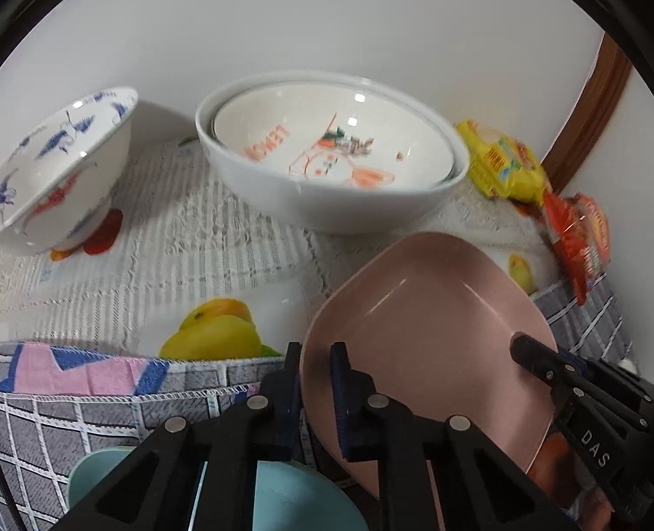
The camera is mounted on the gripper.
depth from camera for point (526, 166)
I need it in millimetres. About 255 millimetres.
Depth reading at point (267, 179) (millimetres)? Maybe 116 millimetres.
Give me the depth of point (354, 351). I need it in millimetres. Estimated at 132 millimetres.
Distance of point (466, 236) from camera < 300 millimetres? (yes/no) yes
When you look at this photo, can you tell me which of the two, point (183, 79) or point (390, 258), is positioned farther away from the camera that took it? point (183, 79)
What depth would a depth sensor at the camera report for point (250, 456) (millimetres)? I'd estimate 54 millimetres.
What is the Euclidean distance between point (183, 79) and point (526, 166) (millimetres)? About 404 millimetres, straight-line.
